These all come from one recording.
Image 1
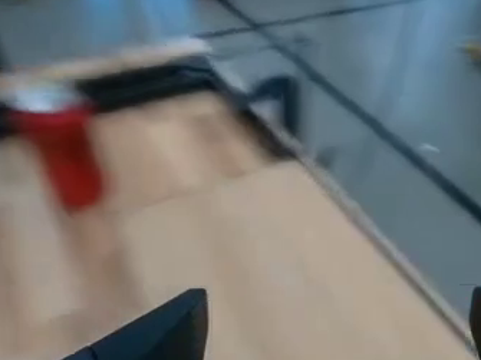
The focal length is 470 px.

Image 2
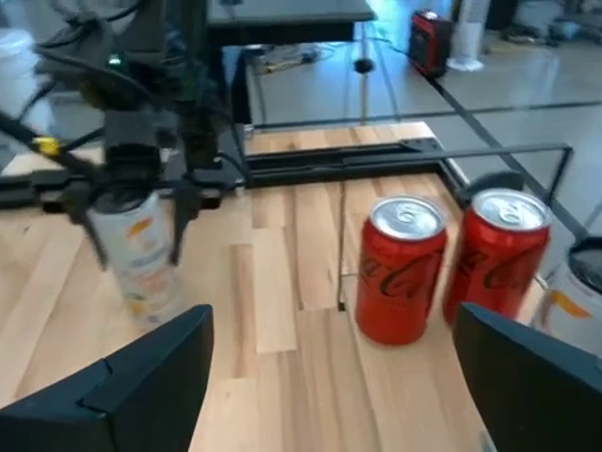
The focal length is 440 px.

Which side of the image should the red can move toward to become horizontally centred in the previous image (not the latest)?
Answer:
right
